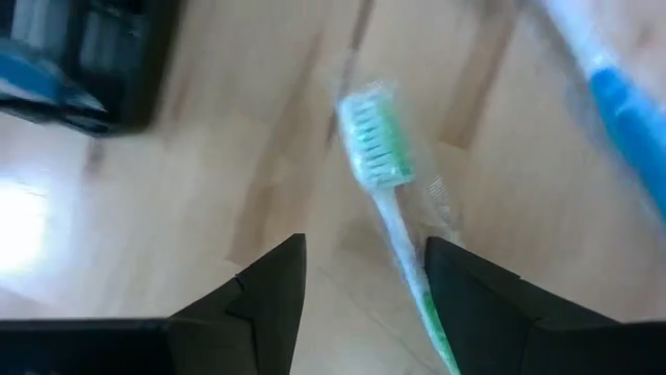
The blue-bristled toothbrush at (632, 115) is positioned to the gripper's right.
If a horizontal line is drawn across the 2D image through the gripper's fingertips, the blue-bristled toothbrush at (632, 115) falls above it.
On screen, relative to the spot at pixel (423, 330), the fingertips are higher.
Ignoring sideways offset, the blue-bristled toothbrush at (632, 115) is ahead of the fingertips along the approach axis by 6 millimetres.
